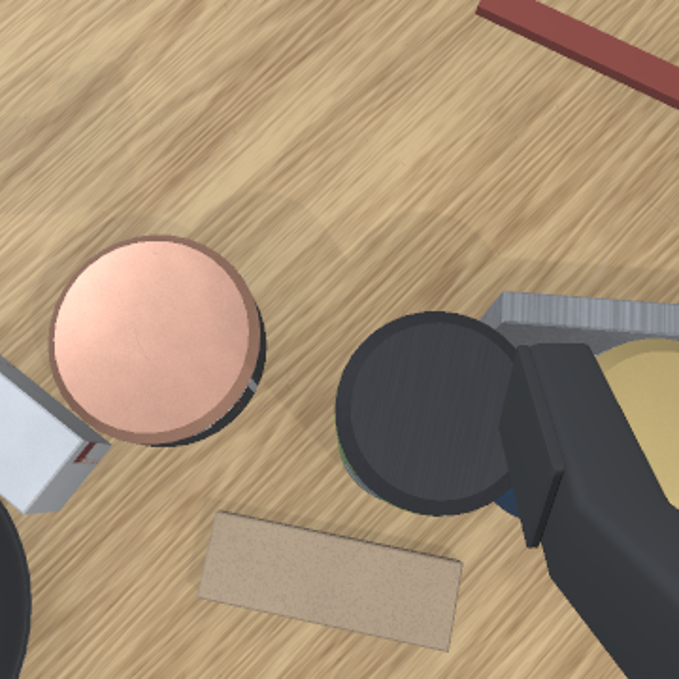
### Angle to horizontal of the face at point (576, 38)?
about 1°

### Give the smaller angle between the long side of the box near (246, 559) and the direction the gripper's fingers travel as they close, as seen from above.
about 12°

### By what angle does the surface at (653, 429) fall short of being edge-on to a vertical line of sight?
about 90°

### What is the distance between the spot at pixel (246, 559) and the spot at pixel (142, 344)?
about 9.5 cm

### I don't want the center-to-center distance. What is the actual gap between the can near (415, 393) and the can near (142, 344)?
about 3.8 cm

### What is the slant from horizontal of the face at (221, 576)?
about 0°

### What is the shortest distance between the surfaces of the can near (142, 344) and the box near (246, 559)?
about 3.0 cm

